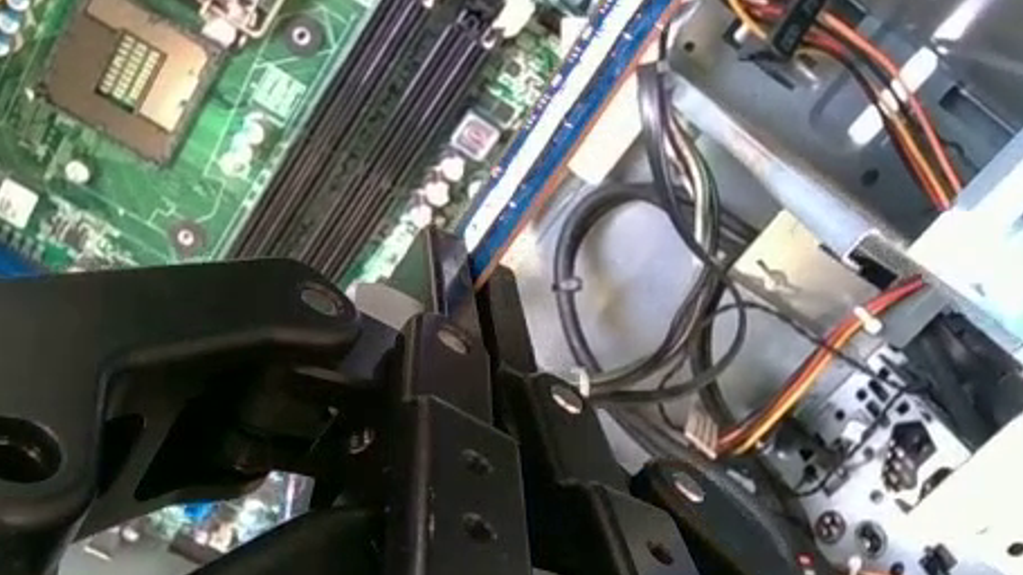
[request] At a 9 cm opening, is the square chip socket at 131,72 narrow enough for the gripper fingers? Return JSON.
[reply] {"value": true}
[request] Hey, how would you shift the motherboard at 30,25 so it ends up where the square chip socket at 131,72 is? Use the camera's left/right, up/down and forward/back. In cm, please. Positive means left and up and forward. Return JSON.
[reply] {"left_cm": -2.8, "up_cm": -1.2, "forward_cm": 0.6}
